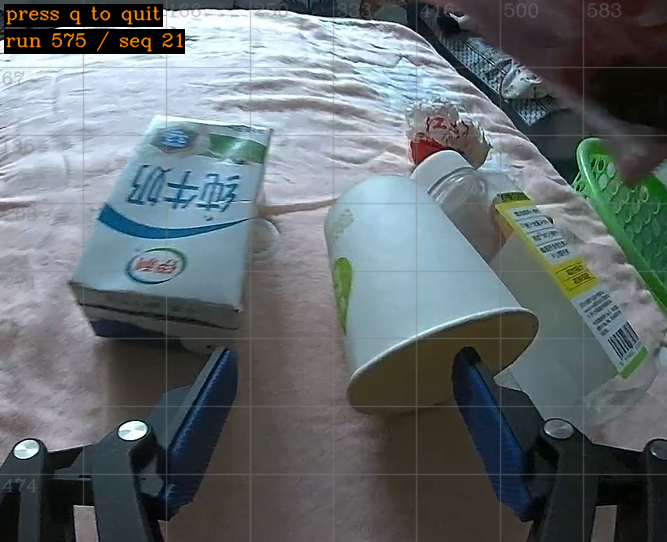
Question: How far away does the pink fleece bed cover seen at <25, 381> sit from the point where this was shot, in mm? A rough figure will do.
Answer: It's 122 millimeters away.

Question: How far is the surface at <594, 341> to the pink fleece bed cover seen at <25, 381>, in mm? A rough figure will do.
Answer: My estimate is 235 millimeters.

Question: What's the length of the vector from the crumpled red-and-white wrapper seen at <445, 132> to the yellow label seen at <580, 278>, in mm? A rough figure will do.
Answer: roughly 125 millimeters

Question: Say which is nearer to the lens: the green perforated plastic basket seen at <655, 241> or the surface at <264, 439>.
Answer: Should be the surface at <264, 439>.

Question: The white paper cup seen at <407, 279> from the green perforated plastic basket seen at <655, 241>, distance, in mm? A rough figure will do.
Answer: About 512 millimeters apart.

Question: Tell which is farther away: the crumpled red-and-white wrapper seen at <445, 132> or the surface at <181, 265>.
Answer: The crumpled red-and-white wrapper seen at <445, 132>, I'd say.

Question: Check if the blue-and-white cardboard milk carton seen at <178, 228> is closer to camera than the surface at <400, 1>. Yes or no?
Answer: Yes.

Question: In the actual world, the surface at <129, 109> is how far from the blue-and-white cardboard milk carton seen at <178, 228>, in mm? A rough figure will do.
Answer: Roughly 181 millimeters in a straight line.

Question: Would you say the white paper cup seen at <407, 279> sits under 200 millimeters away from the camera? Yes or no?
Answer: Yes.

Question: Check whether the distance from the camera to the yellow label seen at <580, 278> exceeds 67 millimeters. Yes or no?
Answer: Yes.

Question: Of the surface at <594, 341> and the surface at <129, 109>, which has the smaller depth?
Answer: Should be the surface at <594, 341>.

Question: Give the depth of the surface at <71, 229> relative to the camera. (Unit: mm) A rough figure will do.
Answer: About 173 millimeters.

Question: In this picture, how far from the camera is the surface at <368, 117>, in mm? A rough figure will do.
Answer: Somewhere near 297 millimeters.

